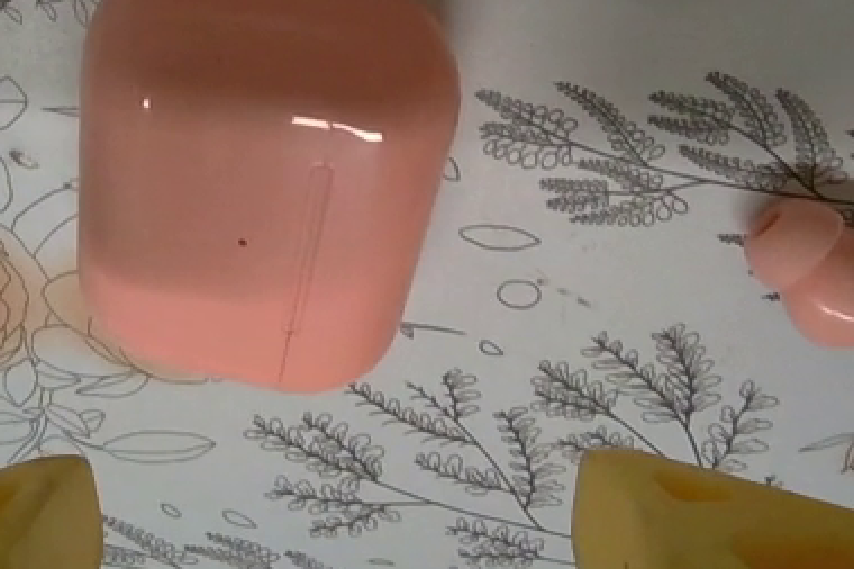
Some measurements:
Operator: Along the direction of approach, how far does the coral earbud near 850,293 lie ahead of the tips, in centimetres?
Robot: 2.4 centimetres
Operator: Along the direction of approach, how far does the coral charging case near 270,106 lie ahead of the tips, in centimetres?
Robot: 2.0 centimetres
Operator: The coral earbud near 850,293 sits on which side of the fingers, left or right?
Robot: right
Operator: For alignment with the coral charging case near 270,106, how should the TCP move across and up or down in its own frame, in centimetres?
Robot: 0.7 centimetres left, 3.6 centimetres up
